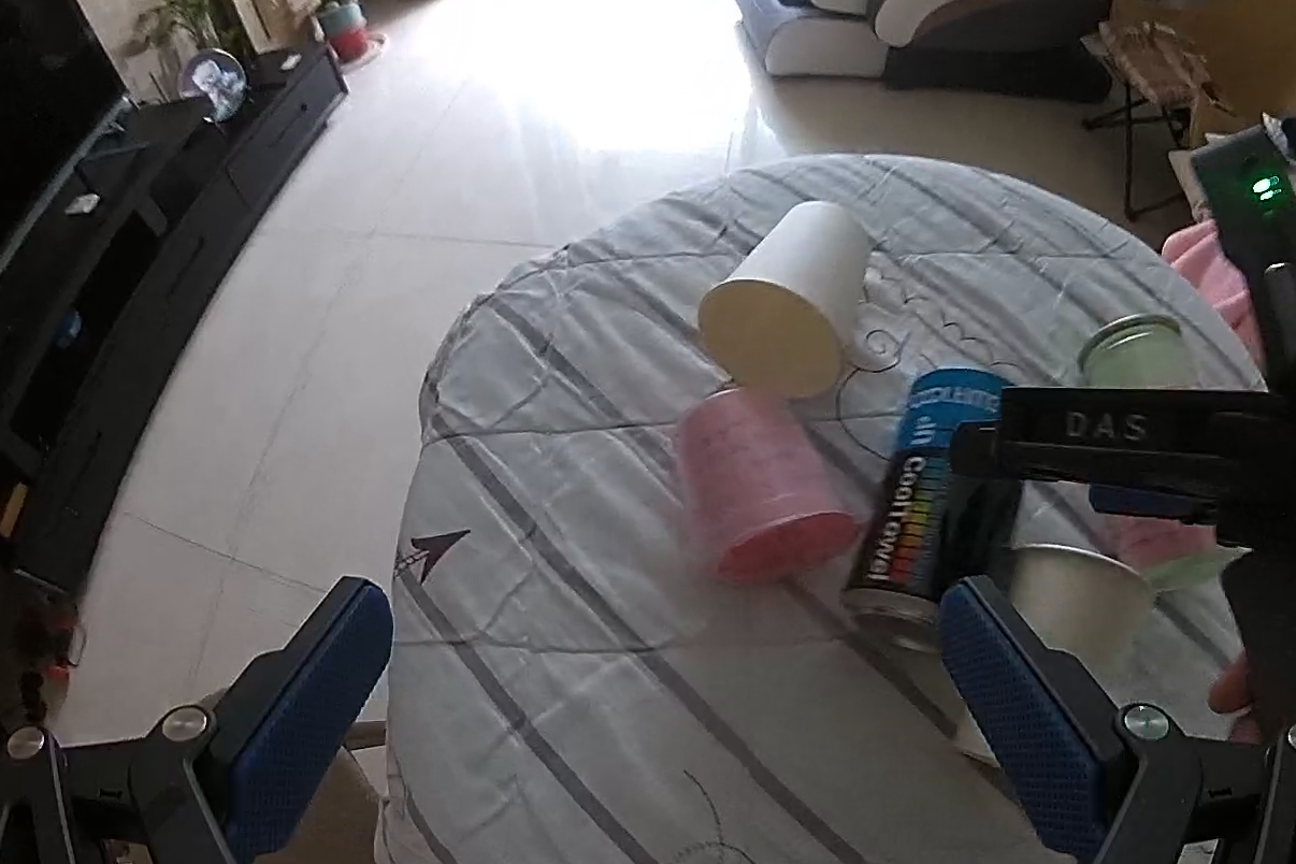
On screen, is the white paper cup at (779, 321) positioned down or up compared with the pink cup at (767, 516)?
up
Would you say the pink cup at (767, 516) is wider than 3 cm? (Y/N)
Y
